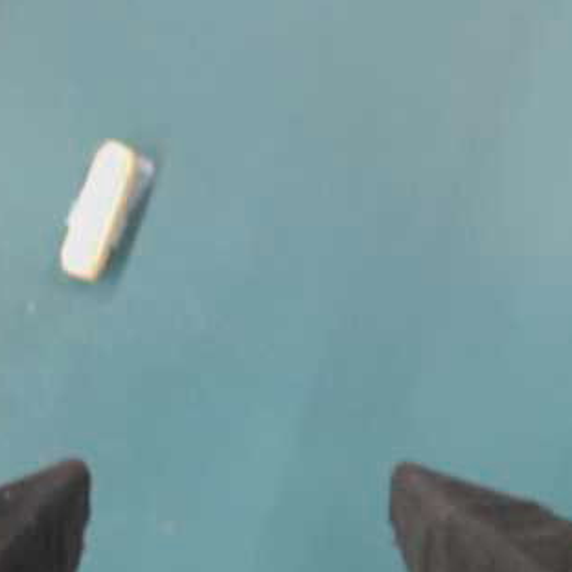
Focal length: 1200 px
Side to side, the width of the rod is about 0.012 m.
